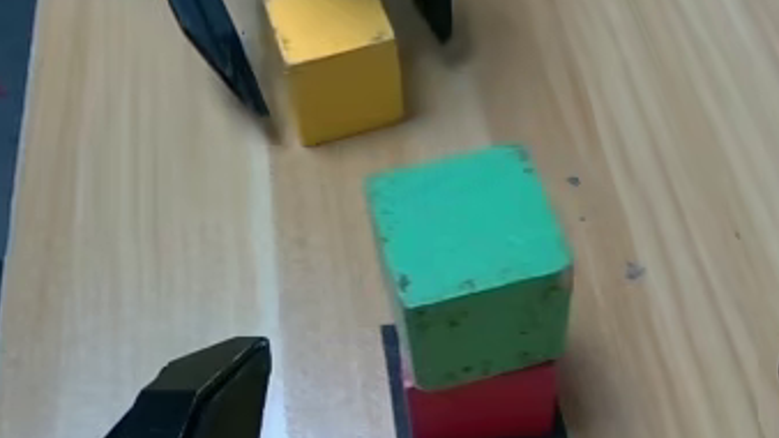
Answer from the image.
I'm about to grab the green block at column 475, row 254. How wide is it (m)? It measures about 0.042 meters.
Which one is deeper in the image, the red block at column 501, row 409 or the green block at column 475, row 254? The red block is further away.
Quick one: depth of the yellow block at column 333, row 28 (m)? I'd estimate 0.313 meters.
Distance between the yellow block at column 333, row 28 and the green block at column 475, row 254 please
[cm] The distance is about 14.2 centimeters.
